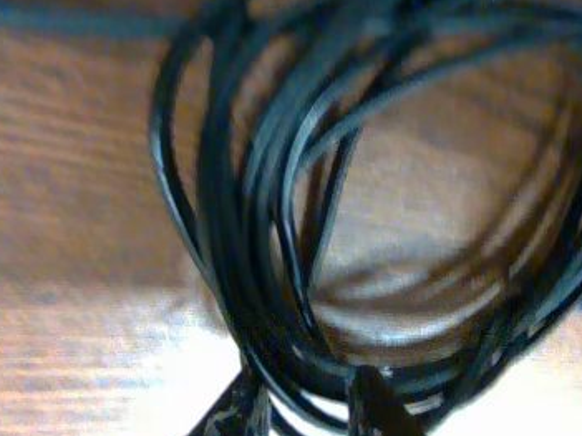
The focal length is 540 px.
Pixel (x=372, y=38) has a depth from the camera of 10.7 centimetres.
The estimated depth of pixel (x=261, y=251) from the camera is 10.8 centimetres.
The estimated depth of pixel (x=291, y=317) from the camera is 11.6 centimetres.
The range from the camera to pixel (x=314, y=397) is 12.4 centimetres.
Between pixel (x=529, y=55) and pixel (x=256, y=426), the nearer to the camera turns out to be pixel (x=256, y=426).
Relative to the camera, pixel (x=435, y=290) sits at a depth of 13.6 centimetres.
